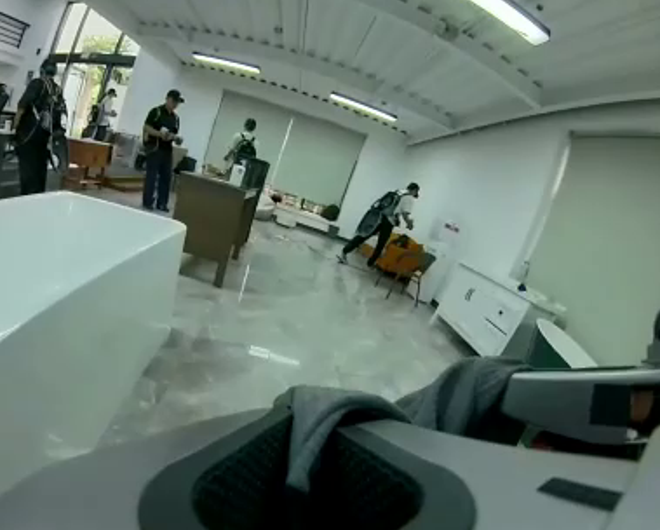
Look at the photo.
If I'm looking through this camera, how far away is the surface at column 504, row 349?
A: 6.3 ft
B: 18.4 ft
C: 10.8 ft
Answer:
A
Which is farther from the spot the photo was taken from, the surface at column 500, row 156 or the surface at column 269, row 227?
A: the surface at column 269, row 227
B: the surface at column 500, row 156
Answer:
A
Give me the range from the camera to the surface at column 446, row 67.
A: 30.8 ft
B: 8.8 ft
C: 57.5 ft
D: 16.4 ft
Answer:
B
